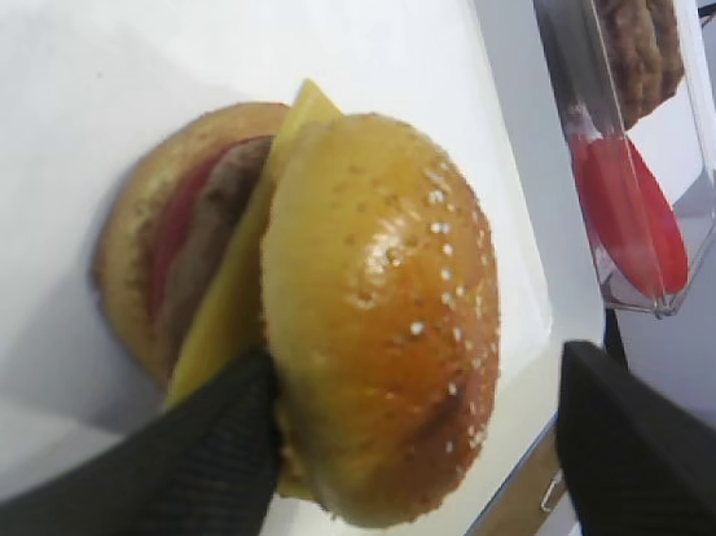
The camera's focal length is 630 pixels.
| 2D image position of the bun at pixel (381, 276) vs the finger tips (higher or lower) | higher |
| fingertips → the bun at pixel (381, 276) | 1.2 inches |
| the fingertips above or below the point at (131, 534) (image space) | above |
